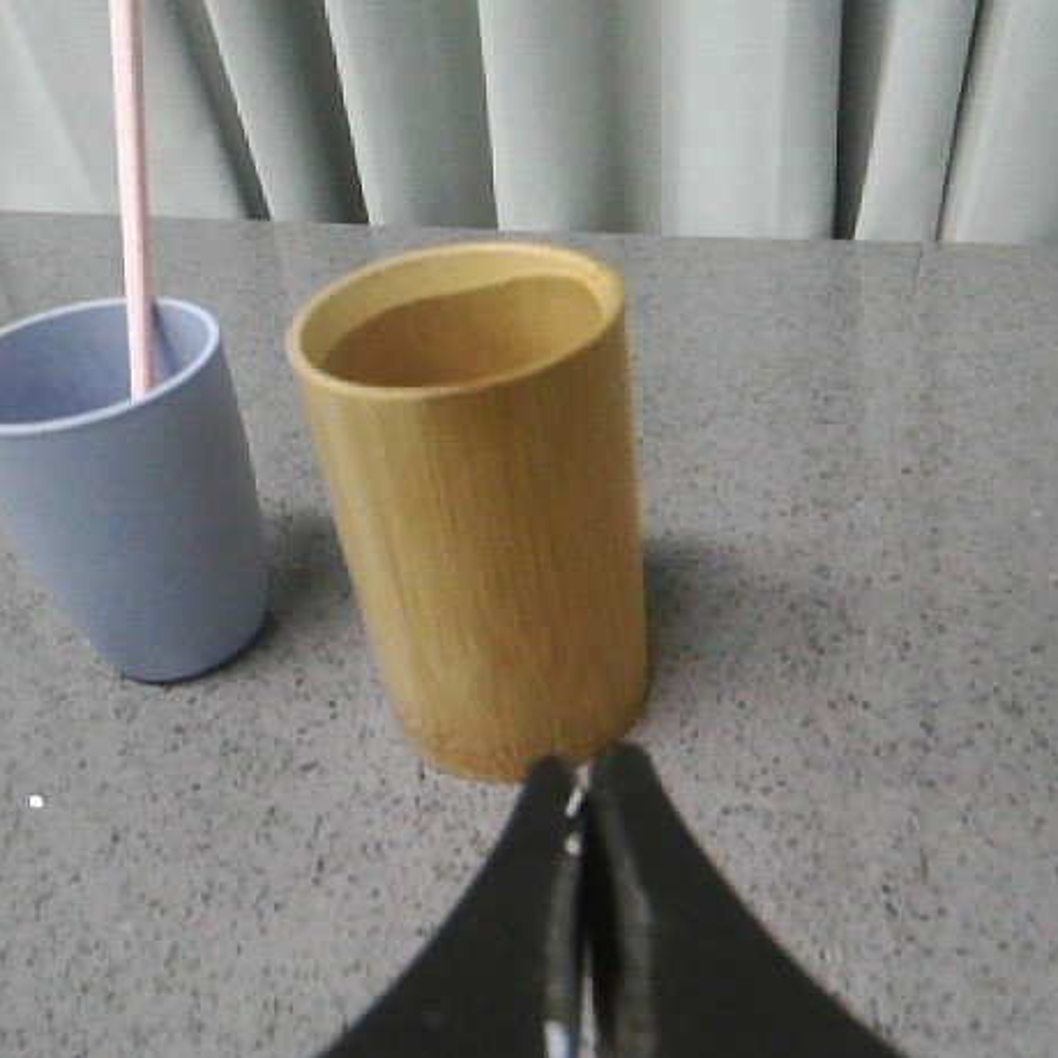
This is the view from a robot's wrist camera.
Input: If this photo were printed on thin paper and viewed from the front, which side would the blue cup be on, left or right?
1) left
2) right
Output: 1)
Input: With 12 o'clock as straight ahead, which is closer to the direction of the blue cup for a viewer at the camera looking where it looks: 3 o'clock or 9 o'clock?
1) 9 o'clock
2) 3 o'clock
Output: 1)
